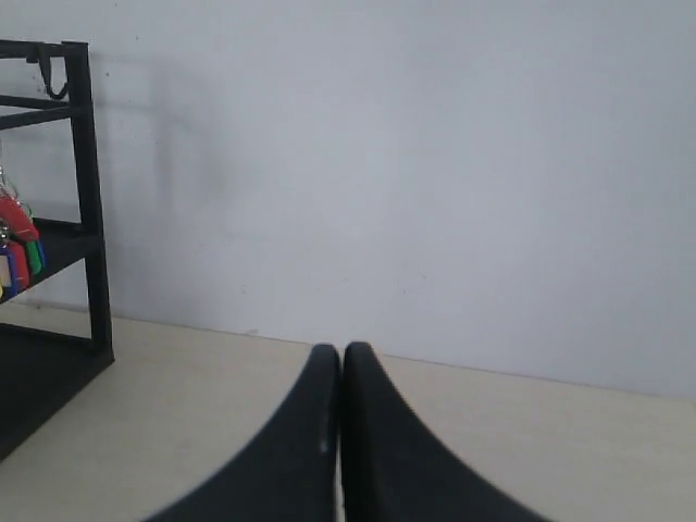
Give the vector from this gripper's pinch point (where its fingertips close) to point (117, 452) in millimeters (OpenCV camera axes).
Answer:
(-226, 181, 417)

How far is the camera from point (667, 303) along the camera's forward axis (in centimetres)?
66.5

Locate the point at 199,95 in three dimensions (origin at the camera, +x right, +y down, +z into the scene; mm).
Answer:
(-181, -177, 663)

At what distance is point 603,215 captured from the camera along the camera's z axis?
640 mm

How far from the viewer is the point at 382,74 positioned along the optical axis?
622 millimetres

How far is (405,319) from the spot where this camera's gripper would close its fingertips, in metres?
0.616

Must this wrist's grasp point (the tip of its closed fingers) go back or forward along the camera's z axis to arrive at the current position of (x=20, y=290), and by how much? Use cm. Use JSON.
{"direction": "forward", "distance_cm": 37.3}

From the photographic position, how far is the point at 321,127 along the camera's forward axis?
65.4cm

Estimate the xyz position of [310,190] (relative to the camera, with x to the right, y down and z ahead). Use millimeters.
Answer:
(-46, -61, 684)

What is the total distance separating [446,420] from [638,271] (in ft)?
0.972

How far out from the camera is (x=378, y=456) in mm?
74

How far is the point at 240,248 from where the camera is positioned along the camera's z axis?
0.727 m

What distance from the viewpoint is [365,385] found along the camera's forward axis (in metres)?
0.095

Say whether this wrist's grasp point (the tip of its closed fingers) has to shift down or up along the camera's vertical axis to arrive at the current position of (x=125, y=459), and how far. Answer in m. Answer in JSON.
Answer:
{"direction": "down", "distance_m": 0.184}

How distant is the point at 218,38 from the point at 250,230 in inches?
9.42

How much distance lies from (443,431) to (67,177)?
58.2 cm

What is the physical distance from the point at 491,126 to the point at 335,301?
0.995ft

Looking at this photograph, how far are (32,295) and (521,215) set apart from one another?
2.321 feet

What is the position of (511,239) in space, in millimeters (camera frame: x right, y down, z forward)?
(205, 1, 666)

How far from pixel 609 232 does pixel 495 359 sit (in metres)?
0.220

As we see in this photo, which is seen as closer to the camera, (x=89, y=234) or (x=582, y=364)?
(x=89, y=234)

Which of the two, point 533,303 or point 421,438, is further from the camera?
point 533,303

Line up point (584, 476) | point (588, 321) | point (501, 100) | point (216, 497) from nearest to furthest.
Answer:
1. point (216, 497)
2. point (584, 476)
3. point (501, 100)
4. point (588, 321)

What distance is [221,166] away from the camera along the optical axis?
2.266 feet

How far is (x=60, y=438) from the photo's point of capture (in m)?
0.552

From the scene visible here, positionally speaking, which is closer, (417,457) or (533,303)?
(417,457)

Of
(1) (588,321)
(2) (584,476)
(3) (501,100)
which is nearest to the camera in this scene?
(2) (584,476)
